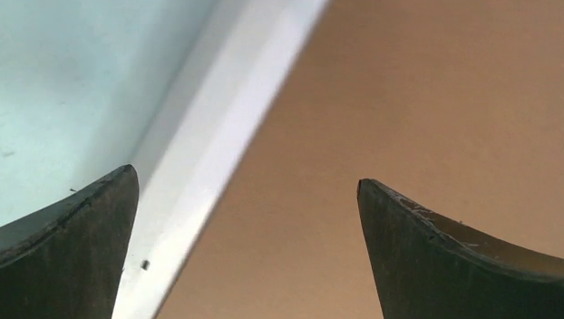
Operator: Is the spot at pixel <90, 98> farther from the camera than the spot at pixel <314, 209>, or is it the other way around?
Robot: The spot at pixel <314, 209>
Operator: camera to the spot at pixel <461, 209> distance pls
Robot: 28.0 cm
Operator: How far is the spot at pixel <285, 68> from where the picture was taken?
Robot: 20.5 cm
Operator: Can you see whether the spot at pixel <24, 131> or the spot at pixel <398, 232> is farther from the camera?
Robot: The spot at pixel <24, 131>
Operator: Let me know the depth of the spot at pixel <315, 164>.
Robot: 22.6 cm
